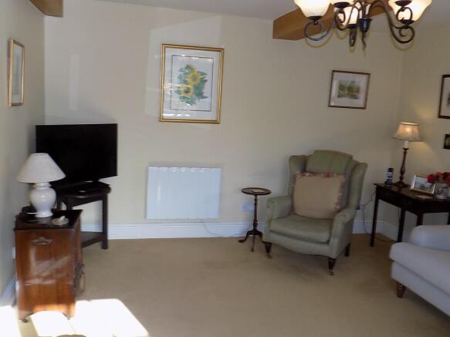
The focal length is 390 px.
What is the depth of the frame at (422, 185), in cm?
411.2
